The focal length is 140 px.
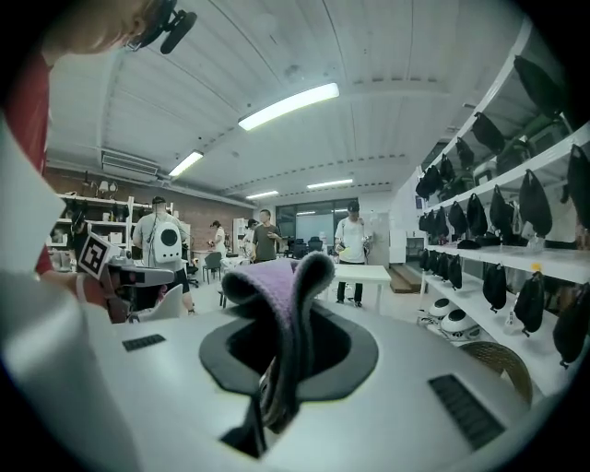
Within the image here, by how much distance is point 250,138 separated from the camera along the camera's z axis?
2.17m

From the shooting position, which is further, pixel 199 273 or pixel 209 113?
pixel 199 273

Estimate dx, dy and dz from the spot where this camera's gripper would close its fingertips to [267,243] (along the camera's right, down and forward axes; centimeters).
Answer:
(-42.6, 16.1, 214.1)

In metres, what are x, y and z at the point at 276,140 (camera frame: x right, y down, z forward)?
(-0.330, -1.656, 2.274)

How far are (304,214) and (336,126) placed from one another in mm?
3558

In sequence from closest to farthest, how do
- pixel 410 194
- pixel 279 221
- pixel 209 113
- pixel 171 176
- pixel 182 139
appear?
pixel 209 113
pixel 182 139
pixel 171 176
pixel 410 194
pixel 279 221

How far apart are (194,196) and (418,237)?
713.3 centimetres

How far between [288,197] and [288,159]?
2.35 meters

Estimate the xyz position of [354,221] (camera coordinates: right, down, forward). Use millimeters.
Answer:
(883, -133, 1932)

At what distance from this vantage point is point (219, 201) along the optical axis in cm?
475.9

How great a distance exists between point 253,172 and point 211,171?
1.16 meters

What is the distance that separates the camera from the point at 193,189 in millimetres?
3587

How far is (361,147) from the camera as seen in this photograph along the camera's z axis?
239.1cm

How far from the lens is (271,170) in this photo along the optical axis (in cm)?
346.2

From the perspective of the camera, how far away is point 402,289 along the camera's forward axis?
2167 millimetres

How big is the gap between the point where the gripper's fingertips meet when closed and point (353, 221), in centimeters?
203.7

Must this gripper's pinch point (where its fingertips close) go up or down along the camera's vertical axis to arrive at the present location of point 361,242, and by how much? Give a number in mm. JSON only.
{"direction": "down", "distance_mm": 123}

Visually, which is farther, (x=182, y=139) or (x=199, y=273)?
(x=199, y=273)

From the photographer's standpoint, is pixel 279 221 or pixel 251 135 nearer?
pixel 251 135

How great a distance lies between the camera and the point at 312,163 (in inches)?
123.81

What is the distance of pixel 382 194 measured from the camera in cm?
406.5

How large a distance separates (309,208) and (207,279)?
4.07 m

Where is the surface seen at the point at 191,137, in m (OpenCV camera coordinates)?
(-1.829, -1.656, 1.853)

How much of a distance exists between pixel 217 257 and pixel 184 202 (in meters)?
2.16

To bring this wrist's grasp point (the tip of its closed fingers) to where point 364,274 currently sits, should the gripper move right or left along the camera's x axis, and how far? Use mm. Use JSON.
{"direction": "right", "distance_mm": 761}

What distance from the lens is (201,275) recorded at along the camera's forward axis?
3369mm

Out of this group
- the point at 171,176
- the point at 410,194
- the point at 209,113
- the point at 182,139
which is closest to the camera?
the point at 209,113
